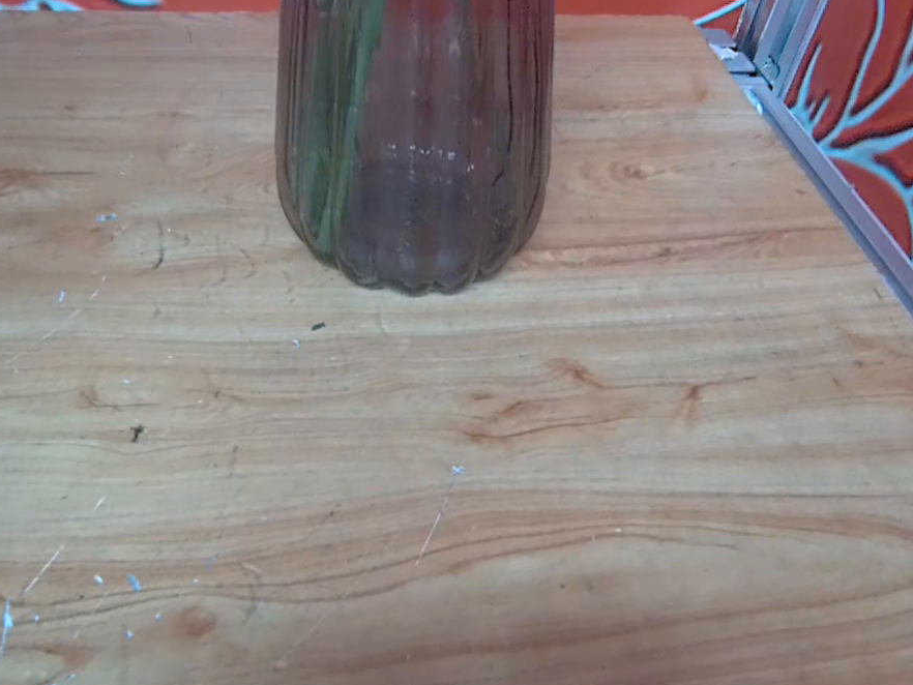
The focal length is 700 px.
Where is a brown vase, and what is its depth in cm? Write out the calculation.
Position in the image: (411, 52)
Edge pixels: (279, 32), (554, 40)
Size in pixels = sqrt((554 - 279)**2 + (40 - 32)**2) = 275 px
True size ~ 8.8 cm
Depth = focal length * true size / size in pixels = 700 * 8.8 / 275 = 22.4 cm
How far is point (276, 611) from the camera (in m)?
0.183
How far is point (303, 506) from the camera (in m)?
0.203
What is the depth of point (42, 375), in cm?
22.6
